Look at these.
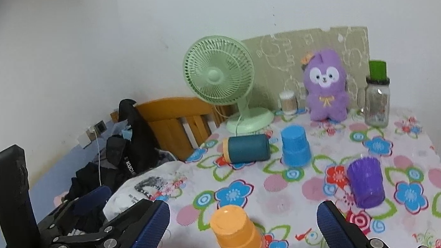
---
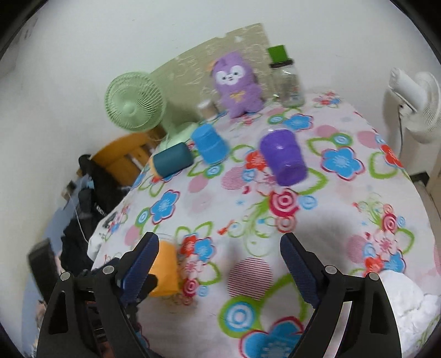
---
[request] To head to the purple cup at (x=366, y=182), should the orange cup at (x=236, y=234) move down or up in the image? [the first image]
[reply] Up
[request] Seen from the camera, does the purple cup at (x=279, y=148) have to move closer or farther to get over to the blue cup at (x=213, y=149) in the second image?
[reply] Farther
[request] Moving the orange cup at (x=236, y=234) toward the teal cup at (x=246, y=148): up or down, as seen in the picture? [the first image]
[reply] Up
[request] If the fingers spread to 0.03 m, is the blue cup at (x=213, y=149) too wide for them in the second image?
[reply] Yes
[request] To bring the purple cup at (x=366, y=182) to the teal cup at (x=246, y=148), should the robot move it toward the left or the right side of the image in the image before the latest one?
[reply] Left
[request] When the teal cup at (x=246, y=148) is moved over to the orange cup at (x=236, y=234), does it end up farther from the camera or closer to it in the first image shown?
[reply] Closer
